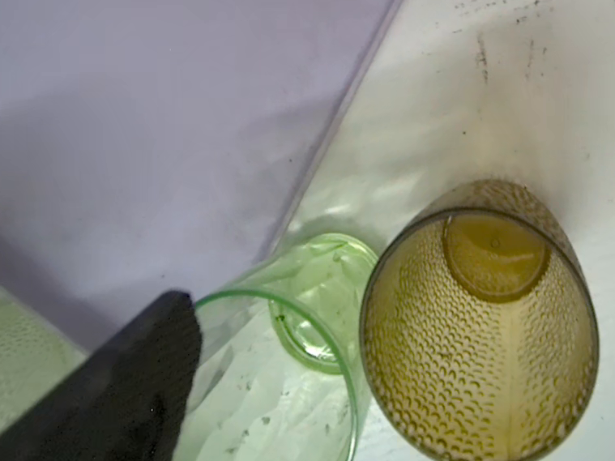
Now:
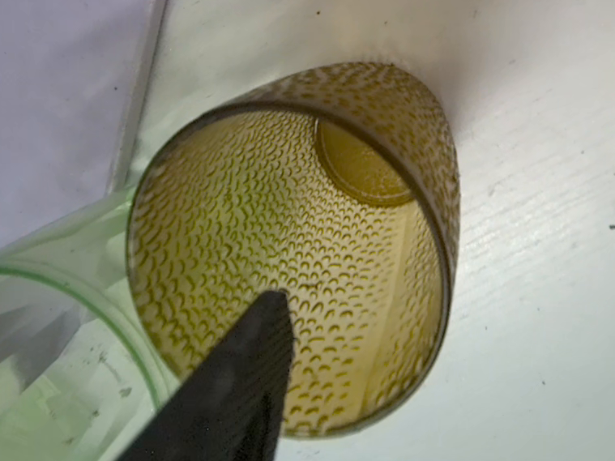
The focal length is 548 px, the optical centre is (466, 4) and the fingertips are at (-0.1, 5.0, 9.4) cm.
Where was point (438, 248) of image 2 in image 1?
[594, 339]
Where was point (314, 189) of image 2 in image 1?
[439, 275]
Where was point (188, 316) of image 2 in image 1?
[381, 357]
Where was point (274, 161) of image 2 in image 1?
[424, 246]
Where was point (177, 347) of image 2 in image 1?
[378, 381]
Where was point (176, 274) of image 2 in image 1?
[379, 321]
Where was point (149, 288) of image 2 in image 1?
[368, 329]
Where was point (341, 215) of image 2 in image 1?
[457, 301]
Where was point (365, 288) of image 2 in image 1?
[485, 366]
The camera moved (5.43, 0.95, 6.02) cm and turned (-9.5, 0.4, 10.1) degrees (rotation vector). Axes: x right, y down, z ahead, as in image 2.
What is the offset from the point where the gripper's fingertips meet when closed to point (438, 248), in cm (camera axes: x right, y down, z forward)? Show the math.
Match in image 1: (594, 339)
Lens distortion: small
With the camera's turn undone = (594, 339) rotated by (9.5, -0.4, -10.1) degrees = (625, 200)
Shift in x = 625 − 438 = 187 px
Pixels from centre = 625 − 466 = 159 px
Depth = (focal length × move right − pixels from centre × move ahead) ÷ shift = (548 × 5.43 − 159 × 6.02) ÷ 187 = (2975.64 − 957.18) ÷ 187 = 2018.46 ÷ 187 = 10.8 cm
Right of the camera ≈ -0.5 cm
Down from the camera ≈ 4.5 cm
From the fingertips = (right, down, depth) − fingertips = (-0.5, 4.5, 10.8) − (-0.1, 5.0, 9.4) = (-0.4, -0.5, 1.4) cm
Would closing now pinch that exact spot? maybe
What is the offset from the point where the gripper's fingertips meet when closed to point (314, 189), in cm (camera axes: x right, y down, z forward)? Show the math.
Match in image 1: (439, 275)
Lens distortion: small
With the camera's turn undone = (439, 275) rotated by (9.5, -0.4, -10.1) degrees = (474, 171)
Shift in x = 474 − 314 = 160 px
Pixels from centre = 474 − 466 = 8 px
Depth = (focal length × move right − pixels from centre × move ahead) ÷ shift = (548 × 5.43 − 8 × 6.02) ÷ 160 = (2975.64 − 48.16) ÷ 160 = 2927.48 ÷ 160 = 18.3 cm
Right of the camera ≈ -5.1 cm
Down from the camera ≈ 5.8 cm
From the fingertips = (right, down, depth) − fingertips = (-5.1, 5.8, 18.3) − (-0.1, 5.0, 9.4) = (-5.0, 0.8, 8.9) cm
Would closing now pinch that exact spot? no
